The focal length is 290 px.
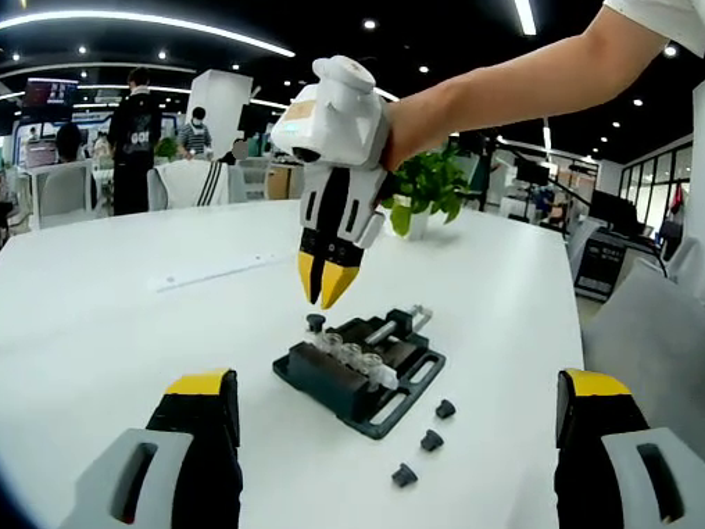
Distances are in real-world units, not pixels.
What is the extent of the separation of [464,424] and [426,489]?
0.086 m

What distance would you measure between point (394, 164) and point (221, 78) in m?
5.853

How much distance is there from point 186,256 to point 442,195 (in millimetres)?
678

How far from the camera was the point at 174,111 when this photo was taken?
475.8 cm

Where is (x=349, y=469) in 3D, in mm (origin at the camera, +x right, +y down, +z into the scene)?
(-8, 159, 187)

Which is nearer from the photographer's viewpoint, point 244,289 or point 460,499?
point 460,499

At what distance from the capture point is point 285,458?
0.191m

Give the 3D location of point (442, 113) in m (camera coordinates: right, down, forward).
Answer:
(0.073, -0.128, 0.216)

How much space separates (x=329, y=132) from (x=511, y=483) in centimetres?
30.2

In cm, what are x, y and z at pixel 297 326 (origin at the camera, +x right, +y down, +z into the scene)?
(-7.4, 8.3, 38.1)

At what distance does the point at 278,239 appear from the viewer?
29.28 inches

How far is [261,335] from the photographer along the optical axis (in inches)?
13.78

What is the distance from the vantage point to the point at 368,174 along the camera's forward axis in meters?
0.230

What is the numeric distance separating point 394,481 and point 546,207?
490.2cm

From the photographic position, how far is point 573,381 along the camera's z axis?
7.4 cm

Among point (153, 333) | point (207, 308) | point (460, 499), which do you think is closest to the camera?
point (460, 499)

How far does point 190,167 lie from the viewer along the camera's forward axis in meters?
0.978

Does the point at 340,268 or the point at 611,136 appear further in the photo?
the point at 611,136

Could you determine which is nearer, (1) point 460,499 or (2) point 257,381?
(1) point 460,499

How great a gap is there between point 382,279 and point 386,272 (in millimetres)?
44

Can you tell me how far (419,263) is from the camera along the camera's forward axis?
26.86 inches

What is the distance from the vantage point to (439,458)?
0.197m

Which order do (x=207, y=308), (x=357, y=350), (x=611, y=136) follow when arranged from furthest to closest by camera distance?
(x=611, y=136)
(x=207, y=308)
(x=357, y=350)
